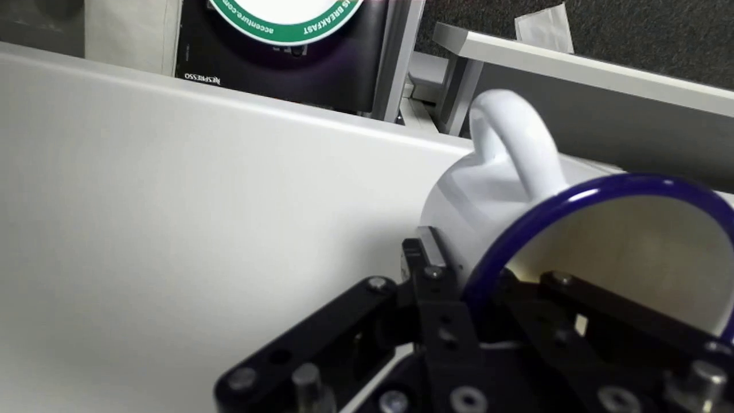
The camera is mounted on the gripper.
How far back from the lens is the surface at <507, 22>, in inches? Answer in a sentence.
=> The estimated depth of the surface at <507, 22> from the camera is 41.8 in.
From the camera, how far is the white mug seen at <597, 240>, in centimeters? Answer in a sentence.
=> The white mug seen at <597, 240> appears at a camera distance of 17.0 cm.
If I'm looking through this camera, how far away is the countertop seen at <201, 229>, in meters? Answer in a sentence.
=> The z-distance from the camera to the countertop seen at <201, 229> is 0.316 m.
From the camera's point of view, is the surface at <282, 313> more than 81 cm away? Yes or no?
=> no
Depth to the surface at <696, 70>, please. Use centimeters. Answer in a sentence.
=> The camera is separated from the surface at <696, 70> by 111.6 cm.
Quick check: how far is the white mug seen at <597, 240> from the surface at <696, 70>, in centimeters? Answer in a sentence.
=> The estimated distance from the surface at <696, 70> to the white mug seen at <597, 240> is 133.3 cm.
